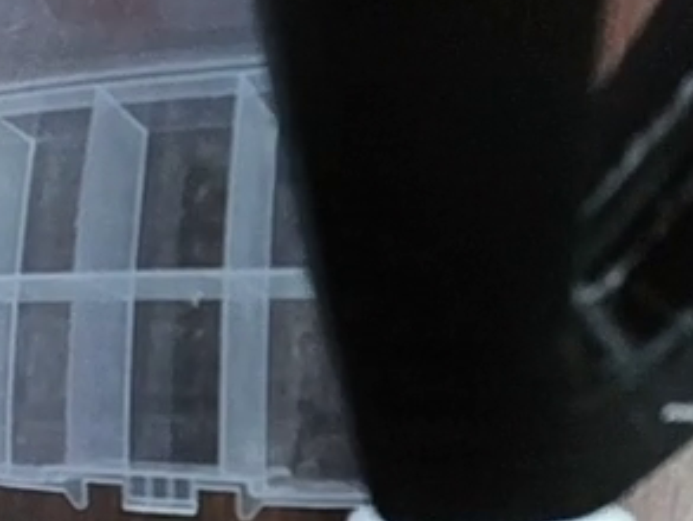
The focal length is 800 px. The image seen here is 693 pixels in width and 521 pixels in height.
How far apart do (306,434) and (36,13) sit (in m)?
0.09

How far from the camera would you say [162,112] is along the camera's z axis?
5.64 inches

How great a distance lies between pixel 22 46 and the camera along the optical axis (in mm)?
142

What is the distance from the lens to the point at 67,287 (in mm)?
140

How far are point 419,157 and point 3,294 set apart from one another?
135 mm

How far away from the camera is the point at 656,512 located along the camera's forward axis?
114mm

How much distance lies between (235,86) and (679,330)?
0.12 m

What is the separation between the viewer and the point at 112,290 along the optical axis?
138 mm

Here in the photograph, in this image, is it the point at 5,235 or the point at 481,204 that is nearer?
the point at 481,204

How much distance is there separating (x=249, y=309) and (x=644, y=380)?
0.331 feet

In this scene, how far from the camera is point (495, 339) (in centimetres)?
3.1

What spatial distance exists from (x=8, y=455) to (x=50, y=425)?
1.1 centimetres

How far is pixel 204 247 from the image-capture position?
5.37 inches

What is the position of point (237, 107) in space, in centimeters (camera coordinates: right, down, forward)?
(-2.0, -2.7, 13.9)

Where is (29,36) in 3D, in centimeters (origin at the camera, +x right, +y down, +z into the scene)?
(-6.1, -4.2, 14.1)

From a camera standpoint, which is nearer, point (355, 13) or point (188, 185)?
point (355, 13)

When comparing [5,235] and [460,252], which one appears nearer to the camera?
[460,252]

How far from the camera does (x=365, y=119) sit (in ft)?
0.08

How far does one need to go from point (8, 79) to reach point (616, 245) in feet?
0.46

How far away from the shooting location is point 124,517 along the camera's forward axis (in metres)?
0.13

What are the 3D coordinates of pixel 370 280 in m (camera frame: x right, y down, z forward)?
(0.001, 0.001, 0.029)
